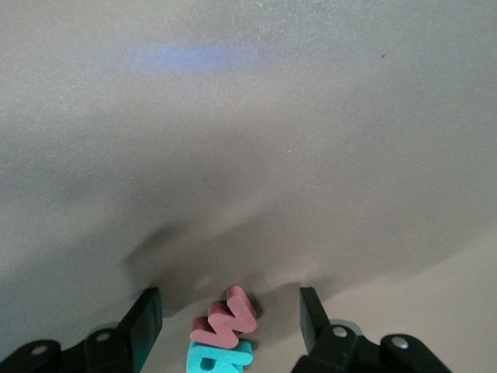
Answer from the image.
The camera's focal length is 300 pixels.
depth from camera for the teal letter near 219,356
The distance between the camera and the teal letter near 219,356 comes out to 159 mm.
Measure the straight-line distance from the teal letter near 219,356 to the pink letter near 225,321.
The distance from the teal letter near 219,356 to the pink letter near 225,321 is 24 mm.
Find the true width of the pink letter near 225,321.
The estimated width of the pink letter near 225,321 is 23 mm.
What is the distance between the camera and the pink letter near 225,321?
The pink letter near 225,321 lies at roughly 151 mm from the camera.
